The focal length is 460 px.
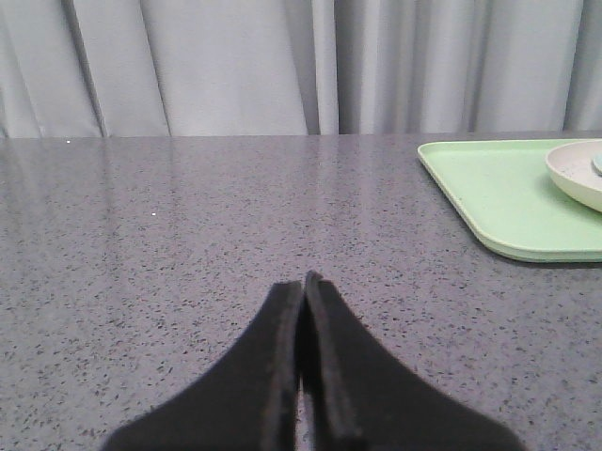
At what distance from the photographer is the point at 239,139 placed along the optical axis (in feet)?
2.09

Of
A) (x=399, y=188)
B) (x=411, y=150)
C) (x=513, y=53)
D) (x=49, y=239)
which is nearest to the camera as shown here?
(x=49, y=239)

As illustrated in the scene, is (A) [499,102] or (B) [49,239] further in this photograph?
(A) [499,102]

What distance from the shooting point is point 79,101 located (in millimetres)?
631

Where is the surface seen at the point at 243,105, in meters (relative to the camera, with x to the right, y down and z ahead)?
(-0.080, -0.136, 0.633)

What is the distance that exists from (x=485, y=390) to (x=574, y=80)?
0.57 metres

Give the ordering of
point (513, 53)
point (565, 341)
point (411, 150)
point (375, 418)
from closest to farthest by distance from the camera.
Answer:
point (375, 418), point (565, 341), point (411, 150), point (513, 53)

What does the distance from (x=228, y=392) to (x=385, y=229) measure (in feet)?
0.98

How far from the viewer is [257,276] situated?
0.983ft

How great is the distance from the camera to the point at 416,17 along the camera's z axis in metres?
0.60

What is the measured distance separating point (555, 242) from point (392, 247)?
0.11 metres

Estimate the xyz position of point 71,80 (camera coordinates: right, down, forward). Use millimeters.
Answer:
(-306, -165, 618)

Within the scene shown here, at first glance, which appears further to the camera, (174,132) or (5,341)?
(174,132)

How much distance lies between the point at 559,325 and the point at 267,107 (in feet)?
1.55

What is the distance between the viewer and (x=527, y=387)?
20.6 cm

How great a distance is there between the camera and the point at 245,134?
2.135 ft

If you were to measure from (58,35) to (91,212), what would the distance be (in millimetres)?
314

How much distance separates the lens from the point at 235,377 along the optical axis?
0.240 ft

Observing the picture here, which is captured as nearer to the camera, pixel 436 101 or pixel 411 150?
pixel 411 150

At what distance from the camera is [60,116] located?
639 millimetres

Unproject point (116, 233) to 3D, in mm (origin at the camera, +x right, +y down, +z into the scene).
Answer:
(-147, 23, 367)

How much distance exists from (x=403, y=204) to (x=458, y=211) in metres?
0.05

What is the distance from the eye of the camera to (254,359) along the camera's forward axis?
79 millimetres
